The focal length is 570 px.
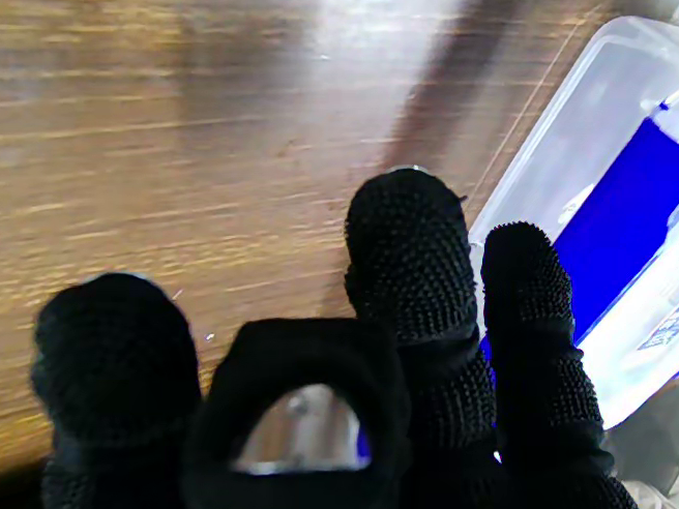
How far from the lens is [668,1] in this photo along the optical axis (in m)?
0.192

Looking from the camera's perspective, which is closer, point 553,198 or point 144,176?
point 144,176

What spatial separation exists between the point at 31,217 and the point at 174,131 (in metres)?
0.041

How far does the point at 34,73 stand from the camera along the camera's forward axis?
0.423ft

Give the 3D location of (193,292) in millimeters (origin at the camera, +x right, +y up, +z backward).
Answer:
(-47, -13, -194)

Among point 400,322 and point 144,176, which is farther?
point 144,176

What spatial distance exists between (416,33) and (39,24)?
91 millimetres

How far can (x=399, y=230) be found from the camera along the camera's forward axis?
70 millimetres

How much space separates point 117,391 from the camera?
71mm

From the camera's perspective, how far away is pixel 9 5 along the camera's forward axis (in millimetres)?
119

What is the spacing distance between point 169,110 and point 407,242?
9.8 centimetres

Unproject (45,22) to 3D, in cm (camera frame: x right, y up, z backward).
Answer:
(-5.8, 4.6, -12.3)

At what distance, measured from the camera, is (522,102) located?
19.8 cm

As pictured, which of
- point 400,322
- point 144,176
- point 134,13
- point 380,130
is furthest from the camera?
point 380,130

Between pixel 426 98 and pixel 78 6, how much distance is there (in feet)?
0.319

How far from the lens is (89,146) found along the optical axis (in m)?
0.145

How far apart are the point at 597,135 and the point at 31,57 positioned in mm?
159

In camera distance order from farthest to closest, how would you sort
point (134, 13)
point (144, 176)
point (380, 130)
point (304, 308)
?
point (304, 308) → point (380, 130) → point (144, 176) → point (134, 13)

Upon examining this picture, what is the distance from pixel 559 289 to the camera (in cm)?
10.1

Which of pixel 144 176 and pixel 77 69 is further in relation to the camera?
pixel 144 176

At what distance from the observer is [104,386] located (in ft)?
0.232

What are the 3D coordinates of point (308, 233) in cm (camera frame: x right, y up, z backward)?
(-1.0, 0.7, -19.9)

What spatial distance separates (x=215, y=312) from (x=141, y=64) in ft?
0.312
